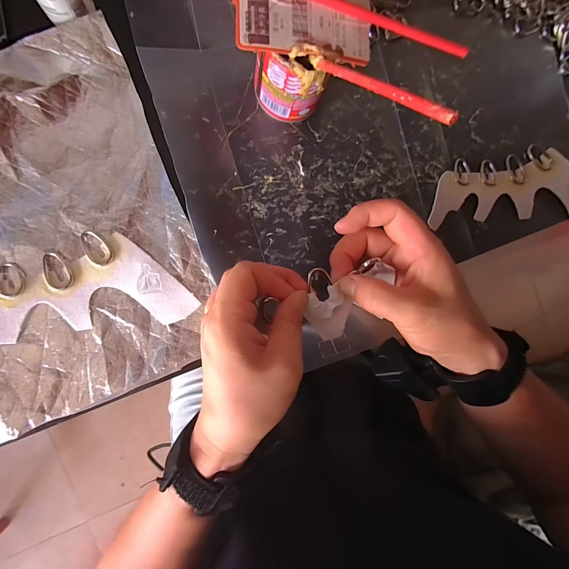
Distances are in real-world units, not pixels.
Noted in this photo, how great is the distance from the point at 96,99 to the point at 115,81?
23mm

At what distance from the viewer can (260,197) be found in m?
0.28

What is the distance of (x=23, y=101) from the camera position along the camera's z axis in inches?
9.57

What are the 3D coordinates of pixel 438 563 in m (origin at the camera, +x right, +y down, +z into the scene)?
(0.148, 0.268, 0.284)

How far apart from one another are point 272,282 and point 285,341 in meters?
0.04

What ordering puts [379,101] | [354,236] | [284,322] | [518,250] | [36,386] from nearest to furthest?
[284,322], [354,236], [36,386], [379,101], [518,250]

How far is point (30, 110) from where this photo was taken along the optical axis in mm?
246

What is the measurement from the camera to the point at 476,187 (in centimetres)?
31.3

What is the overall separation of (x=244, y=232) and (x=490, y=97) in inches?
11.90

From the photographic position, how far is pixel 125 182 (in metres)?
0.26

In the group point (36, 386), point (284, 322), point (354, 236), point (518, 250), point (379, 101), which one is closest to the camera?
point (284, 322)

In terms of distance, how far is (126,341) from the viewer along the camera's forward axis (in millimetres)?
261

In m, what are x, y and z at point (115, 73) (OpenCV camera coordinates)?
(-0.146, -0.183, 0.257)

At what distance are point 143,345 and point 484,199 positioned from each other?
0.37 metres

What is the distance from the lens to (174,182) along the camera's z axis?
0.843 feet

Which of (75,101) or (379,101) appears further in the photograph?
(379,101)

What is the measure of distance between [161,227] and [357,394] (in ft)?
0.96

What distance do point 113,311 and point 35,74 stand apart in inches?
8.10

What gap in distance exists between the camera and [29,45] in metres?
0.24

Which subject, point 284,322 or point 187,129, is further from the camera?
point 187,129

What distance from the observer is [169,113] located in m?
0.26

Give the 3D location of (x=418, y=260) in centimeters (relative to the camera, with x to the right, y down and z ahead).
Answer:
(8.6, -1.6, 19.0)

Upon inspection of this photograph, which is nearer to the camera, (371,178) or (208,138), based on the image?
(208,138)
